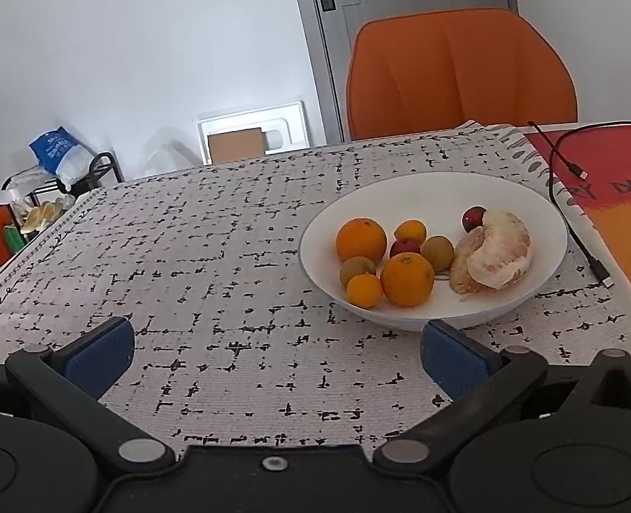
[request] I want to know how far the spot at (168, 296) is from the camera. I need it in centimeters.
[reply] Close to 38.4 centimeters.
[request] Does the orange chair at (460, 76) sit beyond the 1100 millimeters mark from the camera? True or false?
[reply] false
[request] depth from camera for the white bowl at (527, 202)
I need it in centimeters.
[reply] Around 34.4 centimeters.
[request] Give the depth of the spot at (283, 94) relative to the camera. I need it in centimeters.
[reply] Maybe 176.0 centimeters.
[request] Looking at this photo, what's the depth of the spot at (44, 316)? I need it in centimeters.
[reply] 38.3 centimeters or so.
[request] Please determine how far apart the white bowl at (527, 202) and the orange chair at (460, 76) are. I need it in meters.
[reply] That's roughly 0.585 meters.
